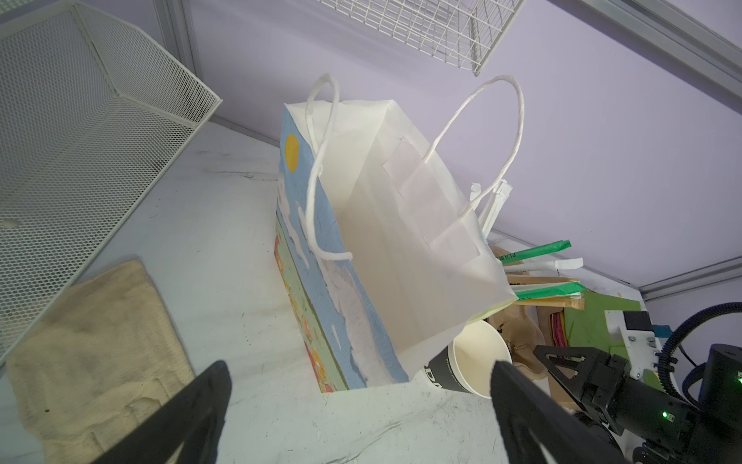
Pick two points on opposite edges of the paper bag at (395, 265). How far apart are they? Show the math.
True size ≈ 22.7 cm
Endpoints: (391, 383), (401, 109)
Size in the image = √((401 - 391)² + (383 - 109)²) = 274 px
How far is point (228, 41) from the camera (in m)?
0.43
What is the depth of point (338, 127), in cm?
26.1
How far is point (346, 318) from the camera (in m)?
0.20
